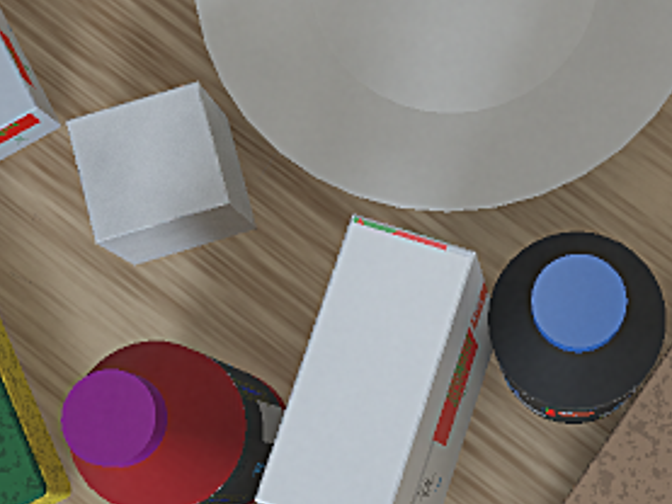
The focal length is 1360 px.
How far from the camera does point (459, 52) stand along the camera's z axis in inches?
23.17

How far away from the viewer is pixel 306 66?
59.3 centimetres

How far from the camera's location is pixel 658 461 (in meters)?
0.50

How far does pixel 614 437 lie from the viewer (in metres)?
0.50

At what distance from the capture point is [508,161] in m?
0.56

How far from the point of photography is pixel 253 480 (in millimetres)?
523
